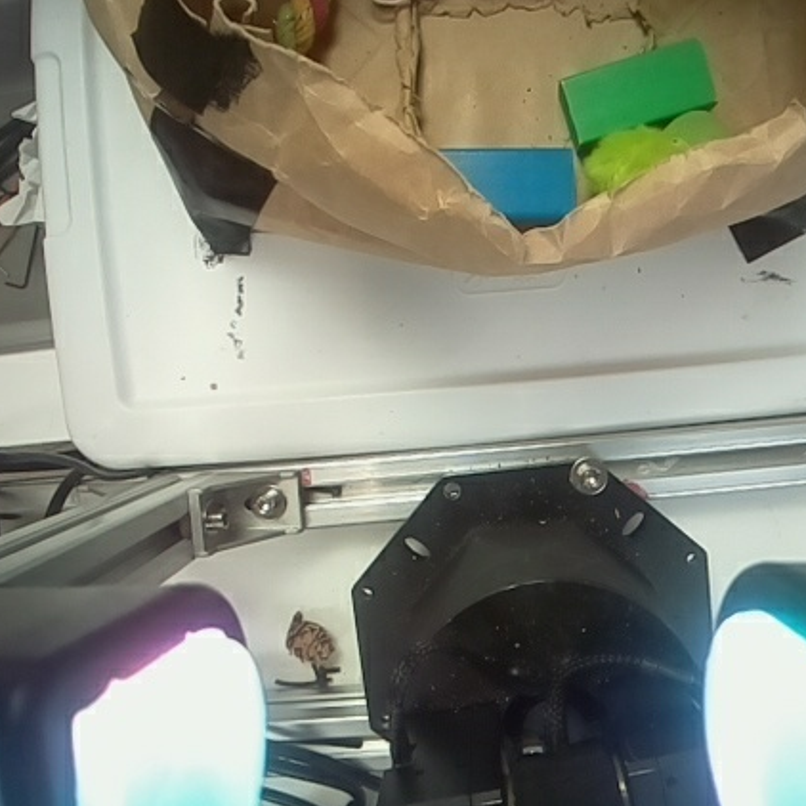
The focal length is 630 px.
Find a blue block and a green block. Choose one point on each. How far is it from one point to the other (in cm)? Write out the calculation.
Blue block: pixel (528, 184), depth ≈ 26.9 cm
Green block: pixel (648, 88), depth ≈ 26.4 cm
Offset in the image plane ≈ 6.5 cm
Depth offset = 26.9 − 26.4 = 0.5 cm
Total distance = √(offset in the image plane² + depth offset²) = √(6.5² + 0.5²) = 6.5 cm
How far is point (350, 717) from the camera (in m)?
0.33
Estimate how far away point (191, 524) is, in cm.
25.2
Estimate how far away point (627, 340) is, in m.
0.28
